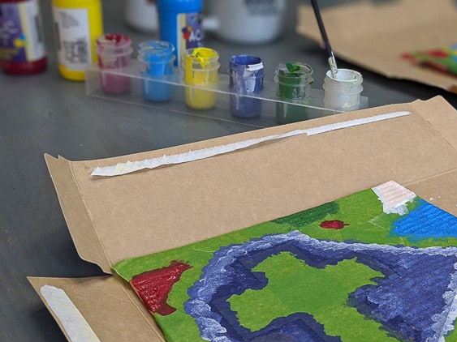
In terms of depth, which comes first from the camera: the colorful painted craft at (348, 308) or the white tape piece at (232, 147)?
The colorful painted craft
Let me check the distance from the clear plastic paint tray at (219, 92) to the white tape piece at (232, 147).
5.5in
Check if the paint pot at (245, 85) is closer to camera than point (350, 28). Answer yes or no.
Yes
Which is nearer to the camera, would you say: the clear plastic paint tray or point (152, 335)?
Point (152, 335)
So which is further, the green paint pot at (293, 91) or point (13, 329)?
The green paint pot at (293, 91)
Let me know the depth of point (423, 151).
25.9in
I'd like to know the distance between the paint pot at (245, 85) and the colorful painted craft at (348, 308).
10.0in
